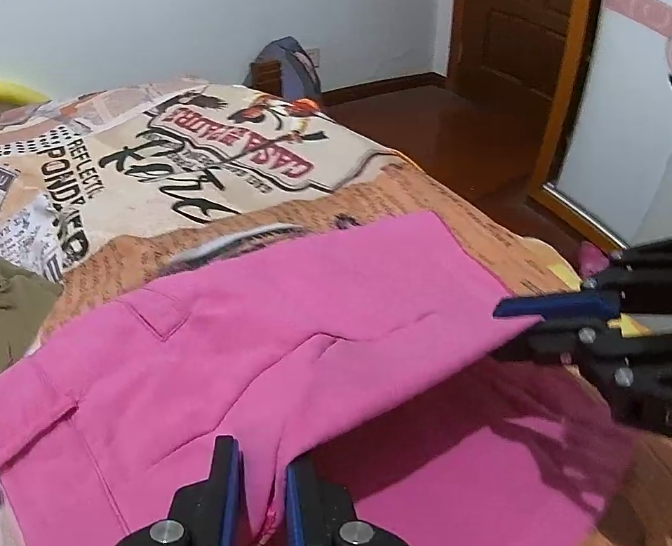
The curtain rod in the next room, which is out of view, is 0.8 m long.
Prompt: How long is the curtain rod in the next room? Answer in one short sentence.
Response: The curtain rod is 0.8 m long.

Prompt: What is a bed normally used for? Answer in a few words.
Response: Sleeping or resting on

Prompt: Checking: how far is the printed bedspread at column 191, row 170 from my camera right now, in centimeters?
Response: approximately 46.7 centimetres

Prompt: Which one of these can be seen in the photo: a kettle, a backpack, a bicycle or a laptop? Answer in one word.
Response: Backpack

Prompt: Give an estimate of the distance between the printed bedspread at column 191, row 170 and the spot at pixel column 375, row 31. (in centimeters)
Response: approximately 176.1 centimetres

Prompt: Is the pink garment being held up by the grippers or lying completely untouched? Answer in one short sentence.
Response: The pink garment is being held by the grippers, with part of it lifted.

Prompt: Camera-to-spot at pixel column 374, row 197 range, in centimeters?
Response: approximately 42.1 centimetres

